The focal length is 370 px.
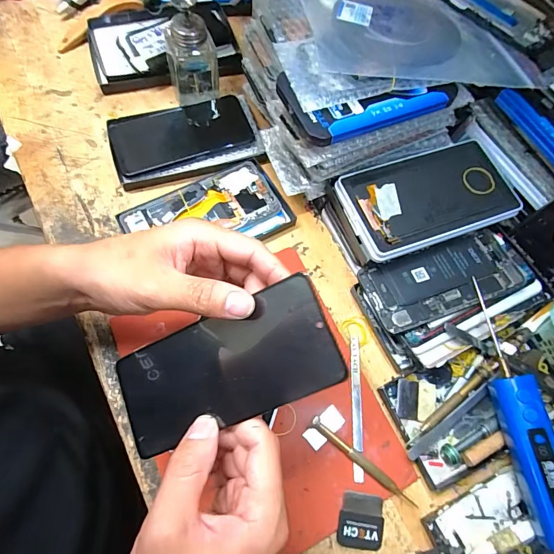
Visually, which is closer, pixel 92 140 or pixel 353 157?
pixel 353 157

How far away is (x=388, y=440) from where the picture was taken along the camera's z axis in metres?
0.346

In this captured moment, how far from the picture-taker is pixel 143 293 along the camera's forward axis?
0.226 meters

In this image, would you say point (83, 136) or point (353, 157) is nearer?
point (353, 157)

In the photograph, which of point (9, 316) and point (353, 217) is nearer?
point (9, 316)

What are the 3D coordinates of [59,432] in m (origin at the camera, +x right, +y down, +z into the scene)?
(-0.197, 0.141, 0.339)

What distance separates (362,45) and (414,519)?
419mm

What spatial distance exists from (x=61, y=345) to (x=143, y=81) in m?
0.359

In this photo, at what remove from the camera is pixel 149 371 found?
414 millimetres

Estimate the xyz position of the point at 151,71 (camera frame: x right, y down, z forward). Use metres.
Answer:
(-0.162, -0.265, 0.483)

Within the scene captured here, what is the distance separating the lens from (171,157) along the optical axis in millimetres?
434

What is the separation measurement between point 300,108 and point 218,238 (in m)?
0.161

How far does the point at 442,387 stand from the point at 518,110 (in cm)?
28.7

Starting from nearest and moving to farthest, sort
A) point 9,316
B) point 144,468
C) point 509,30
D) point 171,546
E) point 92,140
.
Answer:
1. point 171,546
2. point 9,316
3. point 144,468
4. point 509,30
5. point 92,140

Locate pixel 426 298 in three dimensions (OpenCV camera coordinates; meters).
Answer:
(0.150, 0.021, 0.375)

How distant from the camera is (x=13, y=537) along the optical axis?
0.238 metres

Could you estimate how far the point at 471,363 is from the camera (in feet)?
1.230

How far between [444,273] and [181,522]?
12.59 inches

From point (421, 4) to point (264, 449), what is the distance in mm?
433

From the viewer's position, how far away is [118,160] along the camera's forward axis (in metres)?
0.420

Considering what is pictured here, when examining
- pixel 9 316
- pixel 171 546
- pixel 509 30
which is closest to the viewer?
pixel 171 546

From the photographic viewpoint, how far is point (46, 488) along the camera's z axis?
28.5cm

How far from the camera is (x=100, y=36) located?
505 millimetres
